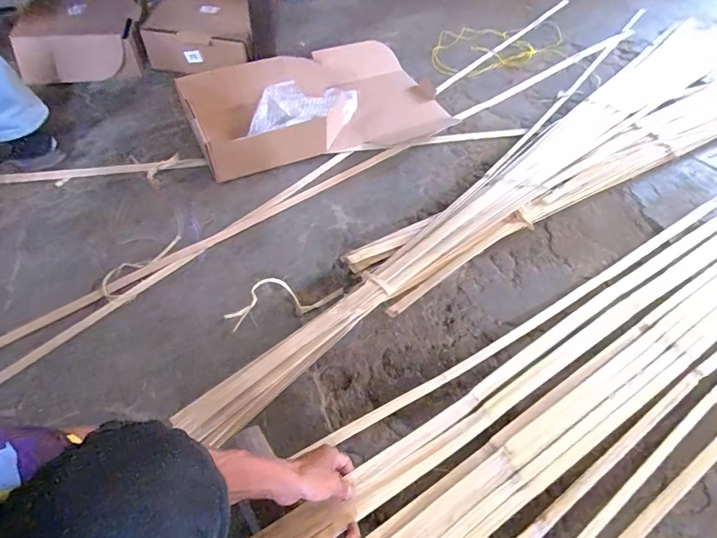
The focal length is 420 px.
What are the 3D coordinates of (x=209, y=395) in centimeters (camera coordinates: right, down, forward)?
(-20.4, 17.3, 57.9)

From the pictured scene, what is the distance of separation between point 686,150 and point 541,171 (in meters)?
0.44

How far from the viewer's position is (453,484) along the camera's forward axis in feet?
1.85

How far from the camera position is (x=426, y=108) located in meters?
1.09

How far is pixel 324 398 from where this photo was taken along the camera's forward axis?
0.66m

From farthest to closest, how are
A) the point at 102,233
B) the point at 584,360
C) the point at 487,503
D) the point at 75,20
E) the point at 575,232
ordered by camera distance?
the point at 75,20
the point at 575,232
the point at 102,233
the point at 584,360
the point at 487,503

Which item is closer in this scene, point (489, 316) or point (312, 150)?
point (489, 316)

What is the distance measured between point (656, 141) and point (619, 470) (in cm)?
80.8

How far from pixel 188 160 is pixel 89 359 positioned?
1.489 feet

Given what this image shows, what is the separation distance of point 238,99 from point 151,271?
491 mm

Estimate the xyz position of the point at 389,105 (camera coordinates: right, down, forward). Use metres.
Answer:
(0.081, -0.422, 1.091)

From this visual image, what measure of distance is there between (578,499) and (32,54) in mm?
1342

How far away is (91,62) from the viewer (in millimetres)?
1000

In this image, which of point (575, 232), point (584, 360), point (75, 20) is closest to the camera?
point (584, 360)

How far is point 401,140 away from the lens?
1.02m

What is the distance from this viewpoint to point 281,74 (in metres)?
1.03

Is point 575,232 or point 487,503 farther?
point 575,232

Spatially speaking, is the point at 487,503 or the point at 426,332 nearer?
the point at 487,503

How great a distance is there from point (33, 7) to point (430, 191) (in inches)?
44.28

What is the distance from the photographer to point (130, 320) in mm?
705

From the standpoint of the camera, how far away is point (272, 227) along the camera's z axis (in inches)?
33.35

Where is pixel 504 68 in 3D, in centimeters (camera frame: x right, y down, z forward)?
(41.5, -57.2, 120.5)

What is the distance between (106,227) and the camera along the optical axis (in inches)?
32.12
